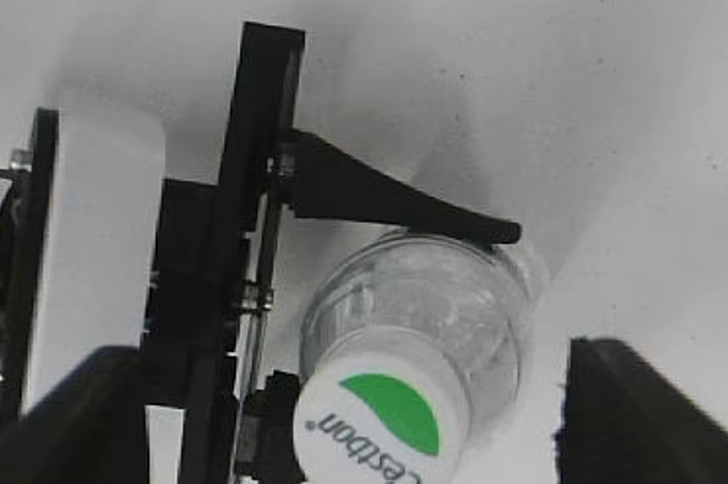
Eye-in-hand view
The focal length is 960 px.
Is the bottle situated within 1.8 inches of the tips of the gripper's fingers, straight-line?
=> No
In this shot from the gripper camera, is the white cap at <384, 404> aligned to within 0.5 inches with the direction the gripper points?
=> No
